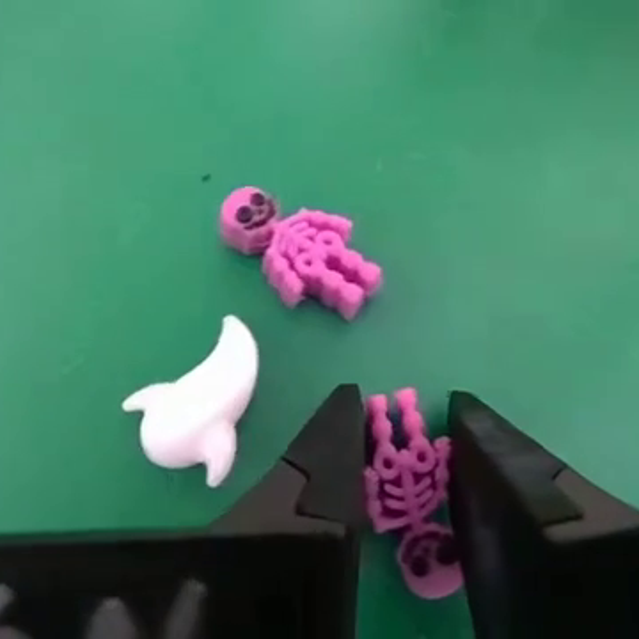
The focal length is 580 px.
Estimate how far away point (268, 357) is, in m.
0.120
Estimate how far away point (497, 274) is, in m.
0.126
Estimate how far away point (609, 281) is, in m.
0.126
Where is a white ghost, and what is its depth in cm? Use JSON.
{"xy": [199, 409], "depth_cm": 10.7}
